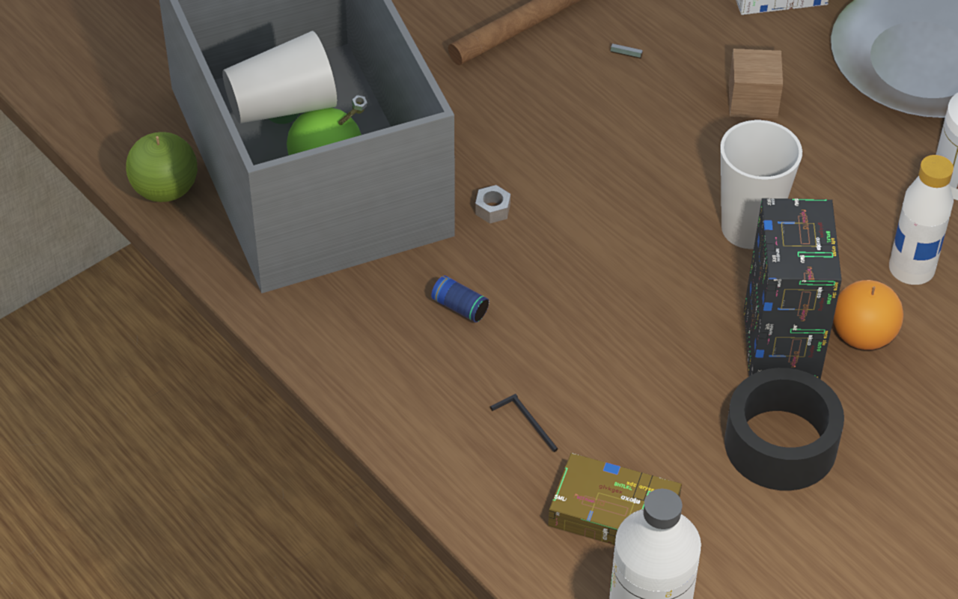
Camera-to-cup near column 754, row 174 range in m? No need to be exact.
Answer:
approximately 2.1 meters
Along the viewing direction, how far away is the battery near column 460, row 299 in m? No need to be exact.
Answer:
approximately 2.0 meters
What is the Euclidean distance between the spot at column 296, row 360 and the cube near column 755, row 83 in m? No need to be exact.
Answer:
approximately 0.6 meters
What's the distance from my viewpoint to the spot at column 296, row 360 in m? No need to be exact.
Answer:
approximately 2.0 meters
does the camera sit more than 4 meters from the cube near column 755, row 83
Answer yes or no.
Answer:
no
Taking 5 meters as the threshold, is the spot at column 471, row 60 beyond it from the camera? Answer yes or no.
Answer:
no
